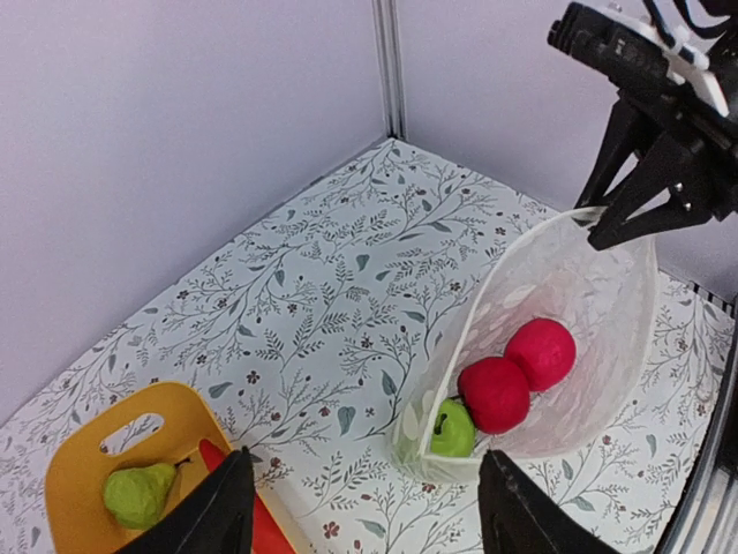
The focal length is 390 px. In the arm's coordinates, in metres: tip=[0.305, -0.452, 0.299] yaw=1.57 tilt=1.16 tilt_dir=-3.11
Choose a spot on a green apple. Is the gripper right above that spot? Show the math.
Green apple: pixel (454, 433)
Spot straight below the gripper: (395, 532)
Error right in the picture ≈ 0.056 m
Error up in the picture ≈ 0.079 m
Picture right, in the arm's axes = (cos(yaw), sin(yaw)) = (cos(1.57), sin(1.57)) = (0.001, 1.000)
Picture up, in the arm's axes = (-sin(yaw), cos(yaw)) = (-1.000, 0.001)
Move = error right × picture right + error up × picture up = 0.056 × (0.001, 1.000) + 0.079 × (-1.000, 0.001) = (-0.079, 0.056) m
Goal = tip + move = (0.305, -0.452) + (-0.079, 0.056) = (0.226, -0.396) m
Length of the move = √((-0.079)² + 0.056²) = 0.097 m
Lined up (within 0.02 m)? 0.097 ≥ 0.02, so no
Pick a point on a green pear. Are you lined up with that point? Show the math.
Green pear: pixel (134, 493)
Spot straight below the gripper: (395, 532)
Error right in the picture ≈ -0.251 m
Error up in the picture ≈ 0.010 m
Picture right, in the arm's axes = (cos(yaw), sin(yaw)) = (cos(1.57), sin(1.57)) = (0.001, 1.000)
Picture up, in the arm's axes = (-sin(yaw), cos(yaw)) = (-1.000, 0.001)
Move = error right × picture right + error up × picture up = -0.251 × (0.001, 1.000) + 0.010 × (-1.000, 0.001) = (-0.010, -0.251) m
Goal = tip + move = (0.305, -0.452) + (-0.010, -0.251) = (0.295, -0.703) m
Length of the move = √((-0.010)² + (-0.251)²) = 0.251 m
Lined up (within 0.02 m)? 0.251 ≥ 0.02, so no
